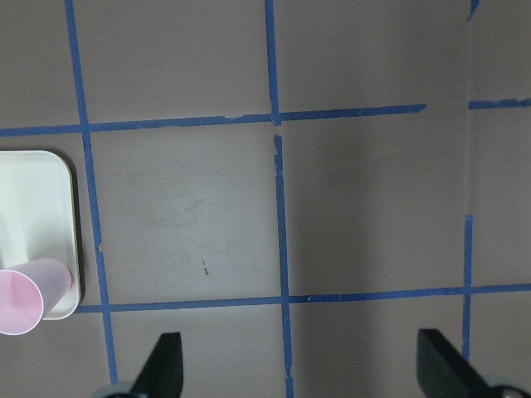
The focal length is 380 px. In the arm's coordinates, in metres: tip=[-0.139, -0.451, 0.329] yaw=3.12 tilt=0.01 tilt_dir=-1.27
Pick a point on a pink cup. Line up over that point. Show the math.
Pink cup: at (19, 298)
Going straight down, the gripper lands at: (280, 217)
Error right in the picture ≈ -0.319 m
Error up in the picture ≈ -0.085 m
Picture right, in the arm's axes = (cos(yaw), sin(yaw)) = (cos(3.12), sin(3.12)) = (-1.000, 0.022)
Picture up, in the arm's axes = (-sin(yaw), cos(yaw)) = (-0.022, -1.000)
Move = error right * picture right + error up * picture up = -0.319 * (-1.000, 0.022) + (-0.085) * (-0.022, -1.000) = (0.321, 0.078) m
Target = tip + move = (-0.139, -0.451) + (0.321, 0.078) = (0.182, -0.373) m
Length of the move = sqrt(0.321^2 + 0.078^2) = 0.330 m
Already lined up (within 0.02 m)? 0.330 >= 0.02, so no
